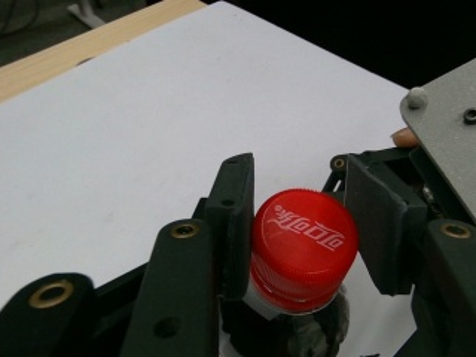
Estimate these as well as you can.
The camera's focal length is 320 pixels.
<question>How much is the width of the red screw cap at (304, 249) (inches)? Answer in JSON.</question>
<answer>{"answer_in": 1.2}</answer>
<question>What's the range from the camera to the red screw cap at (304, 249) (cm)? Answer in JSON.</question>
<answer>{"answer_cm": 9.9}</answer>
